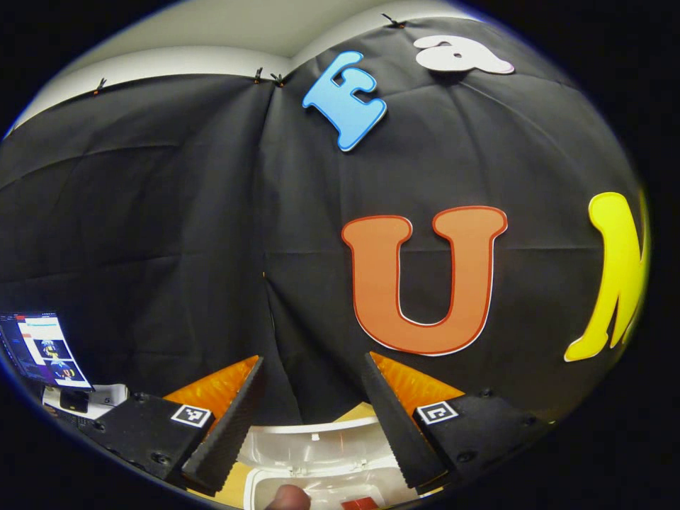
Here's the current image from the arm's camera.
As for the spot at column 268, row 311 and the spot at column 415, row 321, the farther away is the spot at column 268, row 311.
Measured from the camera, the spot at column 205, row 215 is 51.1 centimetres away.
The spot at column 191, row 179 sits 48.6 centimetres from the camera.
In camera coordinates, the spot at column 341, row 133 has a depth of 44.6 centimetres.
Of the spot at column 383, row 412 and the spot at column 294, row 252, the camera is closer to the spot at column 383, row 412.
